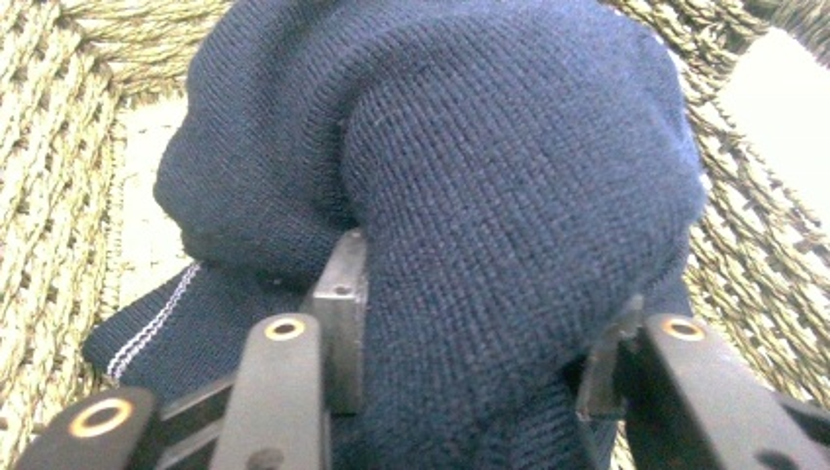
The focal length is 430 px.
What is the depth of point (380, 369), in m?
0.074
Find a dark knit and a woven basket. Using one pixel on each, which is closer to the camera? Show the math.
Dark knit: pixel (464, 126), depth ≈ 7.3 cm
Woven basket: pixel (96, 53), depth ≈ 21.5 cm
Depths: 7.3 < 21.5
Closer to the camera: dark knit
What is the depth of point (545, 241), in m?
0.067
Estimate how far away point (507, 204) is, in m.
0.069
